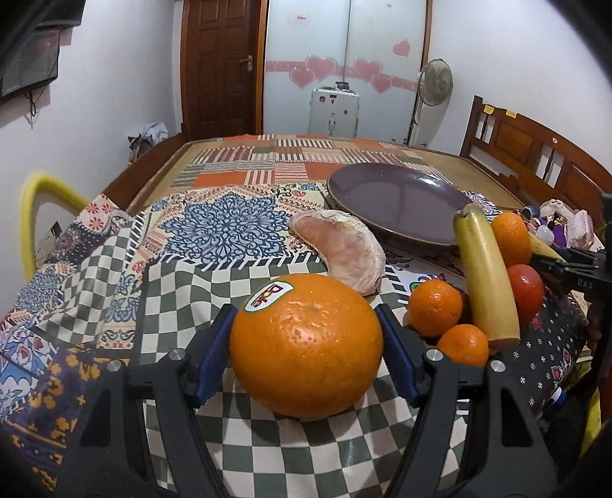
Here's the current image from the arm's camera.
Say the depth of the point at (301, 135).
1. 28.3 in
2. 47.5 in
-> 2
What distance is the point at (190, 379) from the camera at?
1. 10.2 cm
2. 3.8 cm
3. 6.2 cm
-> 3
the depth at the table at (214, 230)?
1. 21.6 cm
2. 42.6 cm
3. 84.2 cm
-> 1
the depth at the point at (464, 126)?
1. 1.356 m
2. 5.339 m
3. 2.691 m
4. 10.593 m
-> 1
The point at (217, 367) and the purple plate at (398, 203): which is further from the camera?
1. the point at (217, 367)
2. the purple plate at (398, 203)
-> 2
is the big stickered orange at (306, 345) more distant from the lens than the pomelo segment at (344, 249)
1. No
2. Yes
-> 1
